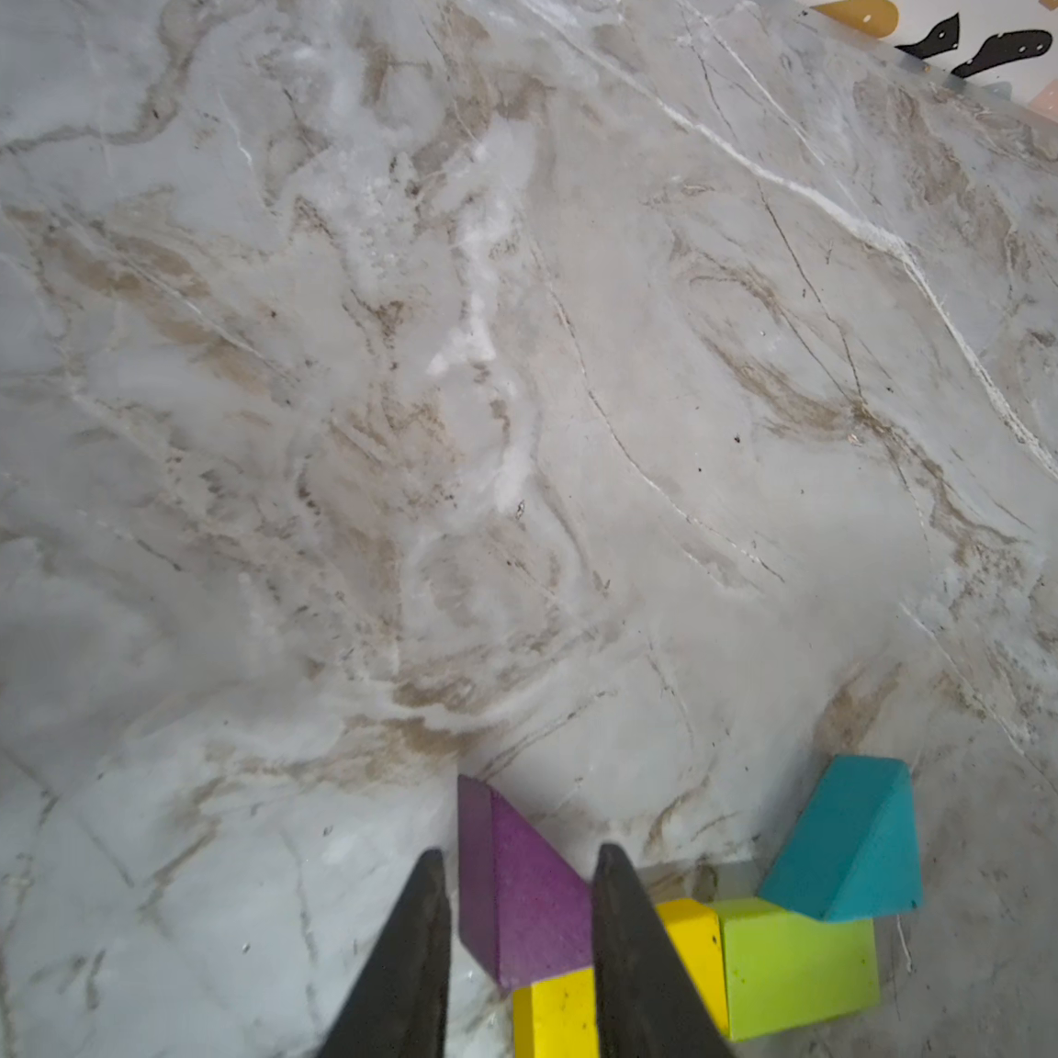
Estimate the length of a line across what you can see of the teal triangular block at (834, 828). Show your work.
True span: about 4.6 cm
Endpoints: (829, 768), (842, 921)
Apparent span = sqrt((842 - 829)^2 + (921 - 768)^2) = 154 px
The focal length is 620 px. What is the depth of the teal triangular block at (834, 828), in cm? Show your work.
Depth = focal length * true span / apparent span = 620 * 4.6 / 154 = 18.5 cm
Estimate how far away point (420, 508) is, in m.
0.19
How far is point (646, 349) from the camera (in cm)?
23.3
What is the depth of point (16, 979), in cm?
13.1
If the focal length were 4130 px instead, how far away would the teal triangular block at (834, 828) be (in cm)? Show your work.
Depth = focal length * true span / apparent span = 4130 * 4.6 / 154 = 123.4 cm
